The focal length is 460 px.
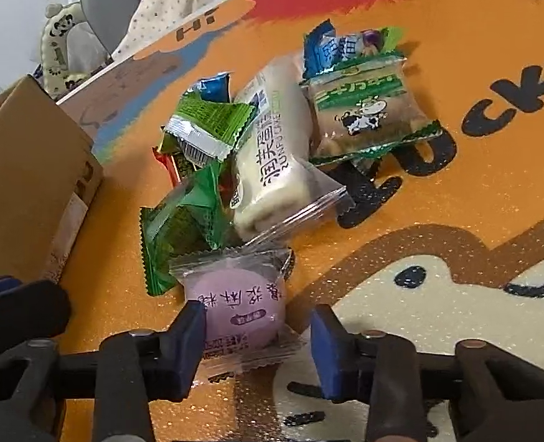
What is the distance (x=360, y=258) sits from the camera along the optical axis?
0.627 feet

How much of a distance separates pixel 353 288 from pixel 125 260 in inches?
5.64

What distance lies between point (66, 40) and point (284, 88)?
161.2 cm

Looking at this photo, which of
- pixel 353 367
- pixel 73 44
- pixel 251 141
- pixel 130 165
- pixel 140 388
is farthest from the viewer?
pixel 73 44

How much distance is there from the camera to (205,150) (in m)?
0.242

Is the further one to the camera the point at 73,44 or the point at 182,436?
the point at 73,44

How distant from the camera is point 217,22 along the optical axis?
0.464m

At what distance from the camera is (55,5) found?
1.416 metres

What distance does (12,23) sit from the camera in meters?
1.723

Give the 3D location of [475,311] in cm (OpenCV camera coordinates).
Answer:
(7.2, 3.2, 15.2)

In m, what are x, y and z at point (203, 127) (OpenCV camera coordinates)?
(-0.036, -0.050, 0.243)

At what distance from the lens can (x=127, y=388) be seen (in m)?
0.074

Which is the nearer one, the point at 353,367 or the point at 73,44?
the point at 353,367

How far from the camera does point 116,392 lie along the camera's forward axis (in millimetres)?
72

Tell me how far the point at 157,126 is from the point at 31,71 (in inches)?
77.04

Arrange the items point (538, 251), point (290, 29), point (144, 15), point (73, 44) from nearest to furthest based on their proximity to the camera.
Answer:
1. point (538, 251)
2. point (290, 29)
3. point (144, 15)
4. point (73, 44)

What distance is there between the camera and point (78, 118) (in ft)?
1.558

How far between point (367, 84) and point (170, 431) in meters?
0.188

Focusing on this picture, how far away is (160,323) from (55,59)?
1.665 metres

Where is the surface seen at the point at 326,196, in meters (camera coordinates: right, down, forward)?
(0.023, -0.010, 0.193)

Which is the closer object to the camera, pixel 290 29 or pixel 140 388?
pixel 140 388

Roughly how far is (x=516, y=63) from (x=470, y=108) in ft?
0.145

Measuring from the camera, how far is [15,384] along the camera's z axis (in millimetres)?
78
